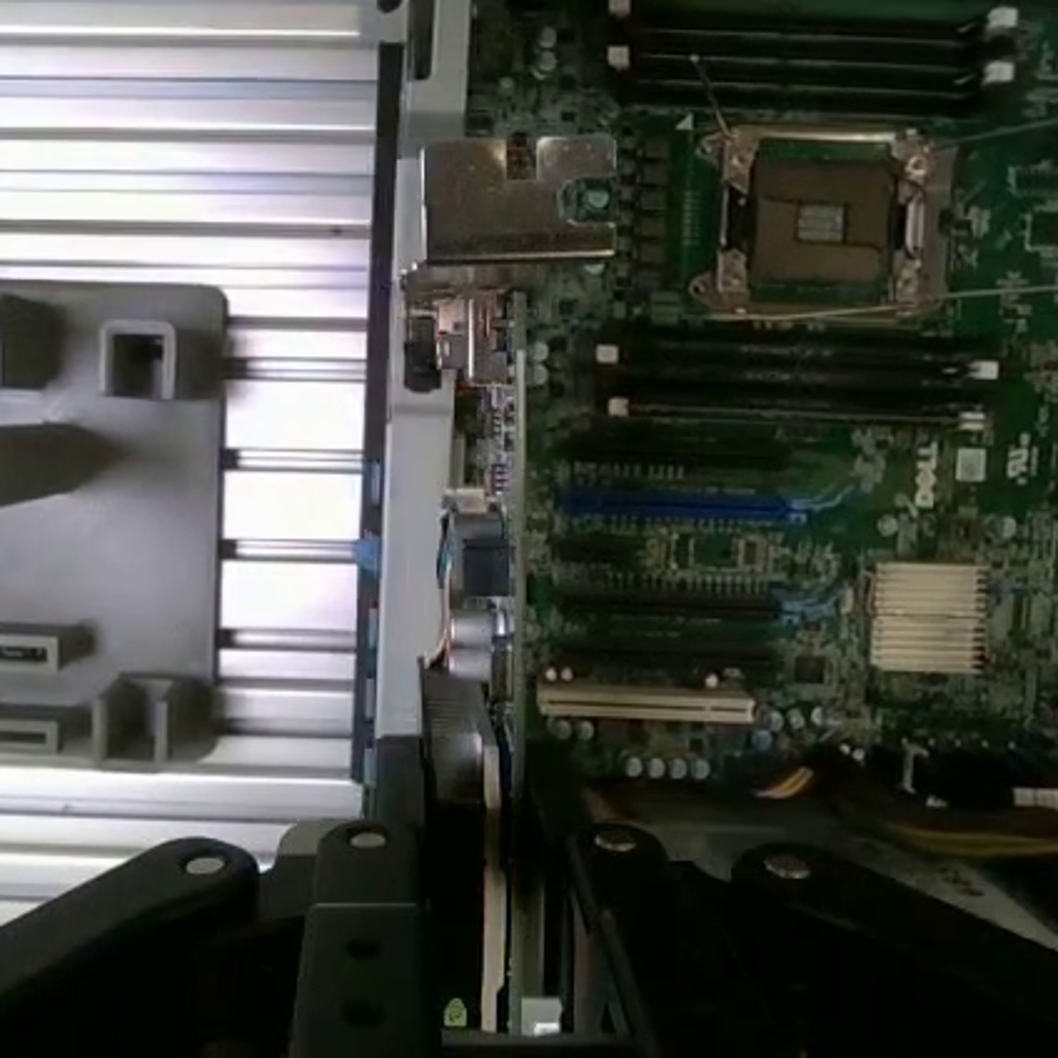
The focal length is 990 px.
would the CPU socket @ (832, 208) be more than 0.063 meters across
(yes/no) yes
